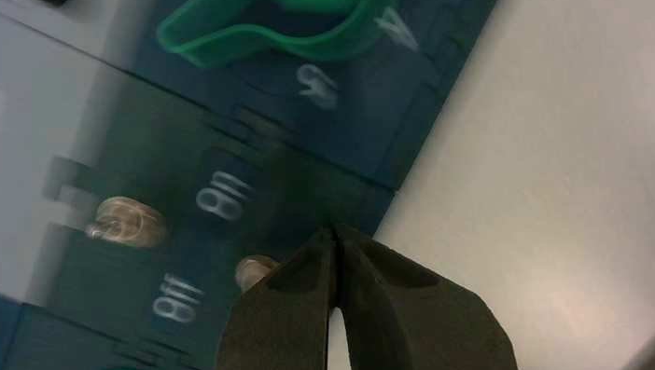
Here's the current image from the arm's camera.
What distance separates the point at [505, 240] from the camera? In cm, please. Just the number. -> 25
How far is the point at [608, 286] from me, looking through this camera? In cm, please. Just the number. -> 27
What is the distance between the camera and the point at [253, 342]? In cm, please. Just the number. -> 7
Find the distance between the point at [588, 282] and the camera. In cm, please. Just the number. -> 27
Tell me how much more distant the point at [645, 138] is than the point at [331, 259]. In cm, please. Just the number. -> 13
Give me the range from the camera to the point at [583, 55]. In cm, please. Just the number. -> 23
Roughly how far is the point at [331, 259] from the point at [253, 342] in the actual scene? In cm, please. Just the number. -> 5
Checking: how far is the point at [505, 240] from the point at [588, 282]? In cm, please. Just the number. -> 6
